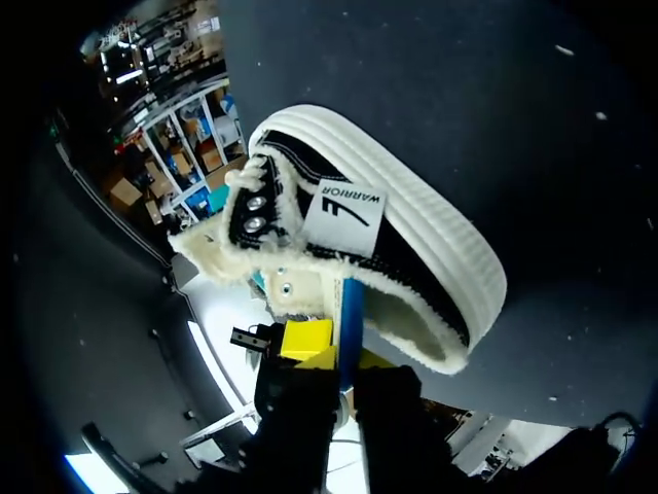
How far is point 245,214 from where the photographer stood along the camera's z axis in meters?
0.104

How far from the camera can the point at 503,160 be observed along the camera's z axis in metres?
0.061

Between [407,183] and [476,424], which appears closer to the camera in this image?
[407,183]

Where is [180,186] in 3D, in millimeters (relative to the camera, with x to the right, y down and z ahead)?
(-2090, -976, 2066)

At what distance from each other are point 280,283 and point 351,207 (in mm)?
97

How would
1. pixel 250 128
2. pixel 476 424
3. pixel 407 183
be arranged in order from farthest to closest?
pixel 476 424
pixel 250 128
pixel 407 183

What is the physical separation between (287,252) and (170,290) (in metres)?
4.463

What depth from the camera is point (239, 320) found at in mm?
3214

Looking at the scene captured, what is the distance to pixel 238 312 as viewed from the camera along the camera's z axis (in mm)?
3278

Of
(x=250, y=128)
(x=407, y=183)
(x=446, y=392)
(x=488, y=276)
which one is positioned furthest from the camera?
(x=250, y=128)

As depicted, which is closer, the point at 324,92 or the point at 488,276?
the point at 488,276

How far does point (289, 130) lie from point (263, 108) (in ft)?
0.506

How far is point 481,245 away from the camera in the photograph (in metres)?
0.082

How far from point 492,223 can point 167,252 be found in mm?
4623

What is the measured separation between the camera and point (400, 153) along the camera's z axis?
0.108m

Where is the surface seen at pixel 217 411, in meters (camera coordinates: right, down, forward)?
(-1.938, 2.291, 2.320)

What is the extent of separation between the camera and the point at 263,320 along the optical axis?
328.8 cm

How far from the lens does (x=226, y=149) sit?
2.174 m

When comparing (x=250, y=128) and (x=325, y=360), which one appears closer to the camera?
(x=325, y=360)

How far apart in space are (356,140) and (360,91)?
3.3cm

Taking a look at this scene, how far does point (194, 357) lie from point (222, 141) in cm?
319.8

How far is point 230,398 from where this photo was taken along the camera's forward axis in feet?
8.218

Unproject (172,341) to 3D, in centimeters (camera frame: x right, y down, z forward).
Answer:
(-290.7, 133.5, 263.7)
